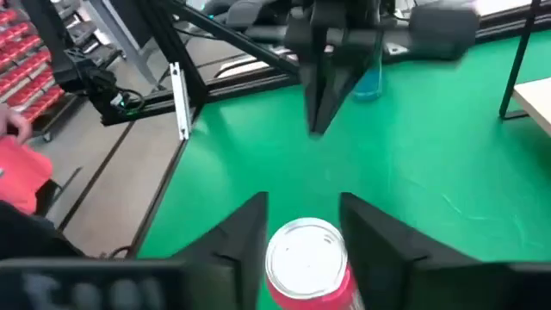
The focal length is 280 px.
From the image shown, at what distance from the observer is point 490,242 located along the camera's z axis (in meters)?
0.261

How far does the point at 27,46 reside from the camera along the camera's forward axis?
2.582 metres

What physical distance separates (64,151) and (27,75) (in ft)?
2.795

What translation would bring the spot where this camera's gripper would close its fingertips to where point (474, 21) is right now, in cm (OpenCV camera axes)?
(11.7, -10.7, 7.0)

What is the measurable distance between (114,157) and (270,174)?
2127mm

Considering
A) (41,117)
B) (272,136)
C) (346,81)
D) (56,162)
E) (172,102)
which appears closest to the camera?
(346,81)

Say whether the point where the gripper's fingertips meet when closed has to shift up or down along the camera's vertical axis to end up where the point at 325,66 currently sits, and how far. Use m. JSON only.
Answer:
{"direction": "up", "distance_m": 0.095}

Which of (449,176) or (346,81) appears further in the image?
(449,176)

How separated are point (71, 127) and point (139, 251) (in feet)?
9.979

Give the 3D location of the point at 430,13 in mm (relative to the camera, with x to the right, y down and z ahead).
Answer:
(104, -99, 189)

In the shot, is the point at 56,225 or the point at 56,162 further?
the point at 56,162

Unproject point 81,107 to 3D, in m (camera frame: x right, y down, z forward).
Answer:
(-2.170, -0.543, 3.024)

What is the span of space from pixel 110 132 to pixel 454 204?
272.4cm

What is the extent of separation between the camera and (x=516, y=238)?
0.841ft

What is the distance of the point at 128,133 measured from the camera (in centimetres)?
233.9

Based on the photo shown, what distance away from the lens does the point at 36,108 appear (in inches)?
101.35

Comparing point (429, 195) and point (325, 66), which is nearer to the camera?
point (325, 66)

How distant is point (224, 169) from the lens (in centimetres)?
44.6

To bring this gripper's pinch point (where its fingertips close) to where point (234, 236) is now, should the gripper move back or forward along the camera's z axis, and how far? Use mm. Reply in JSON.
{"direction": "back", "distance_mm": 41}

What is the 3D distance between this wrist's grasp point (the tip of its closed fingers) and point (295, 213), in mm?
245

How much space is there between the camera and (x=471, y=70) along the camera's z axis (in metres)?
0.439

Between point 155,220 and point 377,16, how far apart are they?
38.2cm

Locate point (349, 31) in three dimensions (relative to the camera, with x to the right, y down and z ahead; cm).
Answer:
(5.6, -10.0, 22.0)

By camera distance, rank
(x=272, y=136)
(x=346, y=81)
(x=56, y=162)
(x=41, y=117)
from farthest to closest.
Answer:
(x=41, y=117)
(x=56, y=162)
(x=272, y=136)
(x=346, y=81)

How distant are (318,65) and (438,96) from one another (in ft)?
0.910

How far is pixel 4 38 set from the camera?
2470mm

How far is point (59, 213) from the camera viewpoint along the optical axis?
1786 mm
